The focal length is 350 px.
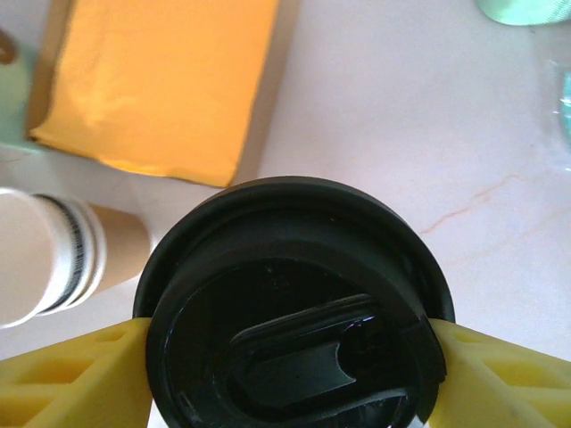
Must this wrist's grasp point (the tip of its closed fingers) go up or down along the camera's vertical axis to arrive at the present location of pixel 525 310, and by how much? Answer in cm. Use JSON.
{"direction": "down", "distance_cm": 4.3}

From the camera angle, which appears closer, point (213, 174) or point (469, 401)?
point (469, 401)

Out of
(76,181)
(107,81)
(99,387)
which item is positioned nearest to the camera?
(99,387)

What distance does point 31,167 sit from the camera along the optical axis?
0.376 metres

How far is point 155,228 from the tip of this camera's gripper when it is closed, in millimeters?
280

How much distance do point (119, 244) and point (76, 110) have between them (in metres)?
0.144

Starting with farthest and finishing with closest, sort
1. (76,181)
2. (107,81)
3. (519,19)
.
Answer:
1. (76,181)
2. (107,81)
3. (519,19)

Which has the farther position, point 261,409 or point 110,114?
point 110,114

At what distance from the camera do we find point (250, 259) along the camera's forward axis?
0.074 m

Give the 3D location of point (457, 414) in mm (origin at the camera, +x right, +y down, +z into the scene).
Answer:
(36, 41, 71)

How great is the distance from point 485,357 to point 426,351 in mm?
11

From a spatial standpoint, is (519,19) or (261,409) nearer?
(261,409)

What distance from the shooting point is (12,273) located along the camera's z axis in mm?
219

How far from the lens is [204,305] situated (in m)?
0.079

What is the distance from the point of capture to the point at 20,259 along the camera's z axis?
218 mm

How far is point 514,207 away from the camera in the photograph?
0.278 meters

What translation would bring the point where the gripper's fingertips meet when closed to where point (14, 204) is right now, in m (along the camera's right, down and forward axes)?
(-0.171, -0.040, 0.125)

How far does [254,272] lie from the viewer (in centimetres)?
7.7

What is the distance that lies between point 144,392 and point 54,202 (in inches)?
7.53

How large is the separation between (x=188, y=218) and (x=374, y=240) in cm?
4.6

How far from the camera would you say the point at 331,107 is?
0.311 metres

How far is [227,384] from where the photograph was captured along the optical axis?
8.1 centimetres

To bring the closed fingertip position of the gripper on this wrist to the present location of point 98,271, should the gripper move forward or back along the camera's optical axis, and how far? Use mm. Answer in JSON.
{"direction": "forward", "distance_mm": 155}

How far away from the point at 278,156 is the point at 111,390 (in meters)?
0.267

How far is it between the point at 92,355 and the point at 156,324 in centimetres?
1.4

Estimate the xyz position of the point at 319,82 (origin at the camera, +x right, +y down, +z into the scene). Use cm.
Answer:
(3.2, -11.8, 31.3)

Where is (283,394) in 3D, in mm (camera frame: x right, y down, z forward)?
(0, 43, 82)
